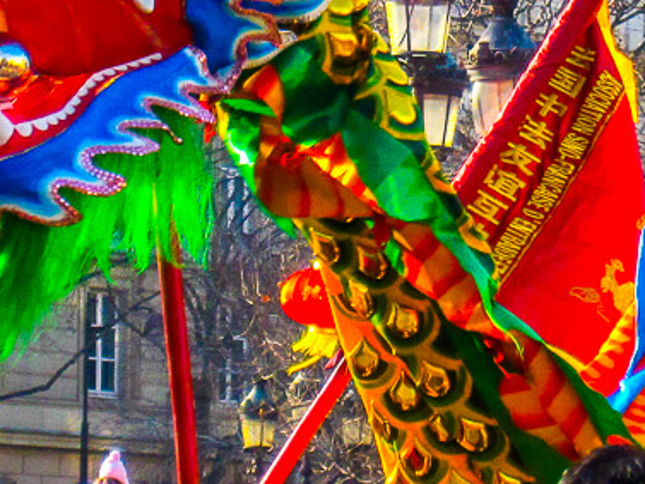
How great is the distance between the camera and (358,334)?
39.4 ft

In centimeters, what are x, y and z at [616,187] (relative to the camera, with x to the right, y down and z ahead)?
(86, -16, 1466)

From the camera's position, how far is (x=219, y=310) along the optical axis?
5424cm

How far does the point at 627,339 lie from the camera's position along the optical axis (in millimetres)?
13480

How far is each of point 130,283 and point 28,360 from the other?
6694 mm

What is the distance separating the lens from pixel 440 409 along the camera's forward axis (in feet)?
39.7

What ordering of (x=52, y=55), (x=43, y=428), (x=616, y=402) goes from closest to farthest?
(x=52, y=55)
(x=616, y=402)
(x=43, y=428)

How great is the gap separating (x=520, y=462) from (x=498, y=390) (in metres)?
0.22

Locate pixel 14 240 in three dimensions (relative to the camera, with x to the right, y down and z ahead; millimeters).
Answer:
(-643, -4, 10486)

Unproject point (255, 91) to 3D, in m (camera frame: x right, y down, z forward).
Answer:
(-0.15, -0.34, 11.37)

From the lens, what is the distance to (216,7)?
36.3 ft

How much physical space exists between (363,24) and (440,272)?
0.62 meters

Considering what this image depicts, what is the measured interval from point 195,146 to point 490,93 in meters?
9.65

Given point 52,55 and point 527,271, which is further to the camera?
point 527,271

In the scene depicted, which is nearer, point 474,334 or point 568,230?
point 474,334

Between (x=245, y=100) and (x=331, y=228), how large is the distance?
0.49m

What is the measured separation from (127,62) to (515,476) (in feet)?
6.43

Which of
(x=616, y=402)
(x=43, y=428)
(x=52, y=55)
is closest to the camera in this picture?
(x=52, y=55)

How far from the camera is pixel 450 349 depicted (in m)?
12.0

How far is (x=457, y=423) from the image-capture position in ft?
39.9

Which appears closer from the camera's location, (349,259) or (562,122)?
(349,259)

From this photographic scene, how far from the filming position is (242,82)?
447 inches

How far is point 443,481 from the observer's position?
1234cm
